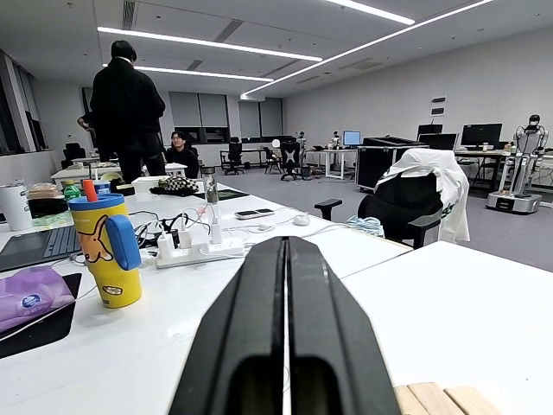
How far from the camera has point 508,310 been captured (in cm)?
44.3

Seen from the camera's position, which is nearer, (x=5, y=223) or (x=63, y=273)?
(x=63, y=273)

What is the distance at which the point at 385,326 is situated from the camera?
16.62 inches

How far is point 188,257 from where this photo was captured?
0.67 meters

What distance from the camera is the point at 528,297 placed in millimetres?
472

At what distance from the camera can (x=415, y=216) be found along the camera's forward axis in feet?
5.33

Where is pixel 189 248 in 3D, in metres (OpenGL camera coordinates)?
(-0.245, -0.061, -0.693)

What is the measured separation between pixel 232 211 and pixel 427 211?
1.24m

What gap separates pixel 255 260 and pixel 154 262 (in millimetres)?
688

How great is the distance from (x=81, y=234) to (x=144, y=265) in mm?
237

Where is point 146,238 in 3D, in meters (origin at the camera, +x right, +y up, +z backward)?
(-0.424, -0.039, -0.817)

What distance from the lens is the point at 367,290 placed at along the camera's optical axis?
51.9 cm

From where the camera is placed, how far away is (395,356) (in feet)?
1.19

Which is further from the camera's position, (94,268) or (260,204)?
(260,204)

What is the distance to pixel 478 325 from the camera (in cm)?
41.4

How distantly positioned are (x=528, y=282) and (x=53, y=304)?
92.7 cm

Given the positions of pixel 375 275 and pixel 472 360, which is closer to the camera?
pixel 472 360
